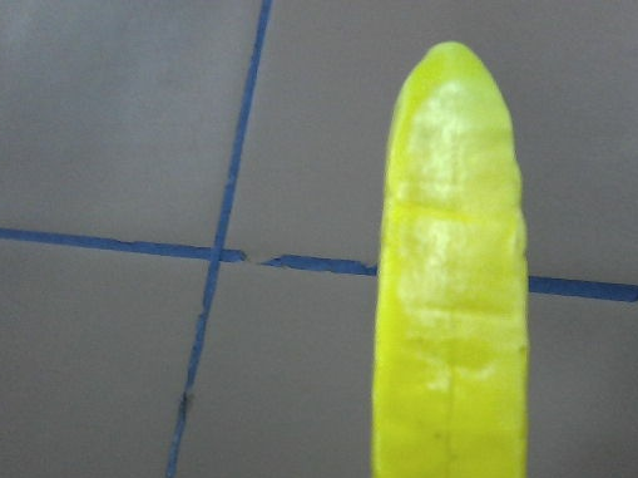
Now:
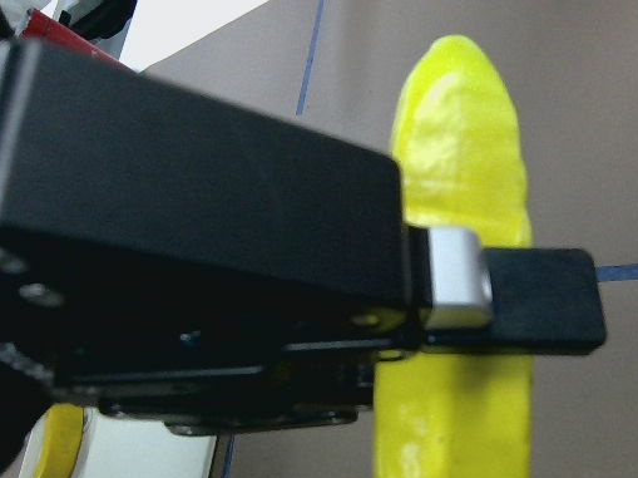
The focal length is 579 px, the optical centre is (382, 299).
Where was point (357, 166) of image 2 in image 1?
moved
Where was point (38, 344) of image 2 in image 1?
out of view
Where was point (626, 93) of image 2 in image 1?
[187, 104]
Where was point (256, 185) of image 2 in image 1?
moved
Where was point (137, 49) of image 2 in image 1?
out of view
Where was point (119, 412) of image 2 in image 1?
out of view
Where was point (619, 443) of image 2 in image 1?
[129, 372]
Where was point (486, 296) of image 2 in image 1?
out of view
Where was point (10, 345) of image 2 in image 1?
out of view
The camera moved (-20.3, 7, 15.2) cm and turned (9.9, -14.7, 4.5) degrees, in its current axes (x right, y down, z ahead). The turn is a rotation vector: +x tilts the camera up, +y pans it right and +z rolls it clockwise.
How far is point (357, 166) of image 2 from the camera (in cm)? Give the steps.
Same point in image 1: it moved, so can't triangulate
Estimated depth ≈ 8.7 cm
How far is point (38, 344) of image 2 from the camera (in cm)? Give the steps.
Same point in image 1: out of view, so can't triangulate
Estimated depth ≈ 10.3 cm
